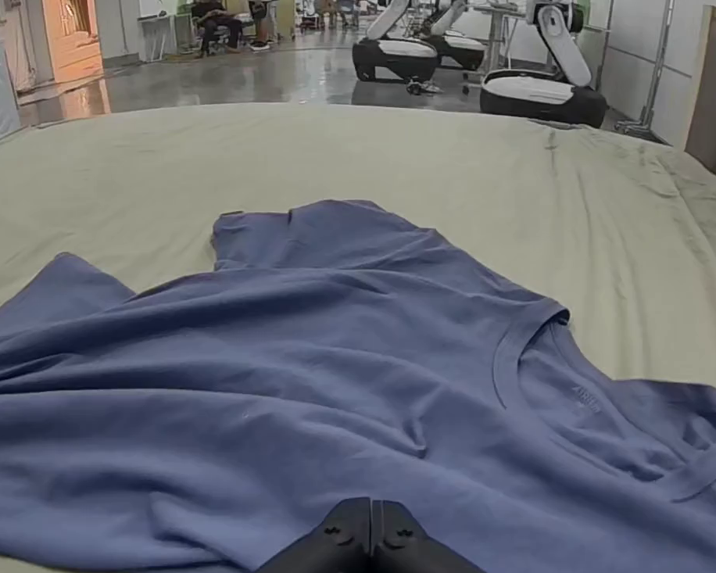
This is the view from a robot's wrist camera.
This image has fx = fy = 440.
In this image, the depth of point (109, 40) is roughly 587.7 cm.
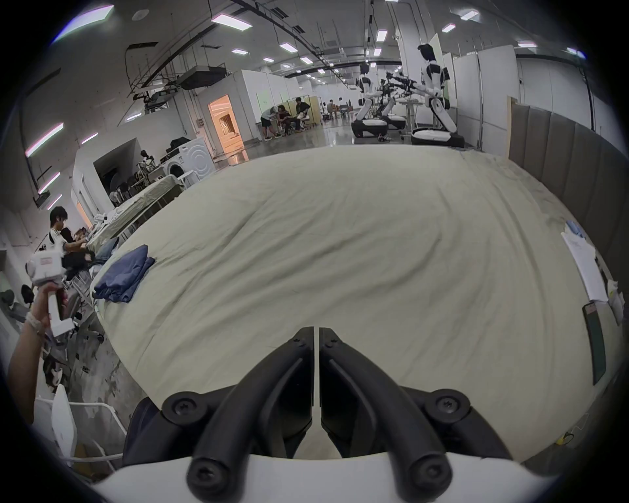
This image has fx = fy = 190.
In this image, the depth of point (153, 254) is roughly 43.2 cm.
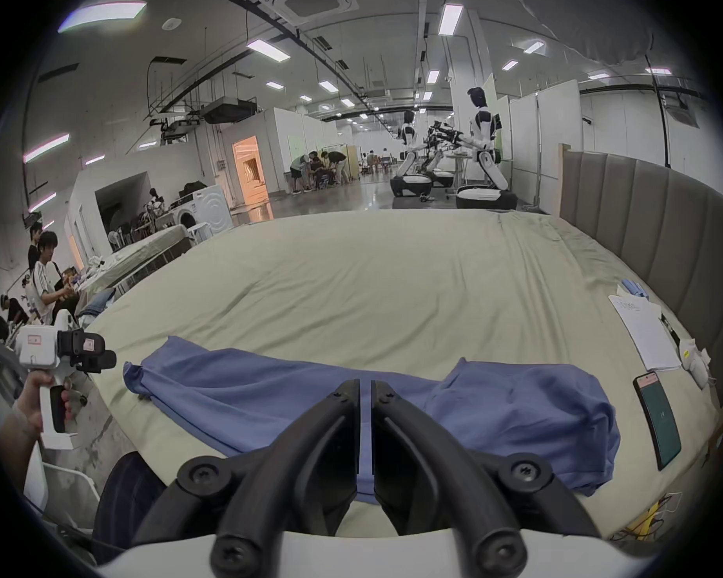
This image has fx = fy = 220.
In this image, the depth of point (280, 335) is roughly 34.5 cm.
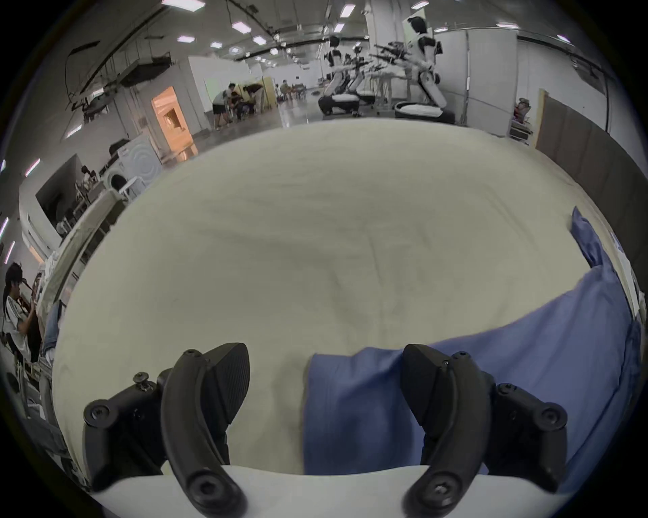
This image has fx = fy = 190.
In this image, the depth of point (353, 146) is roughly 35.3 cm.
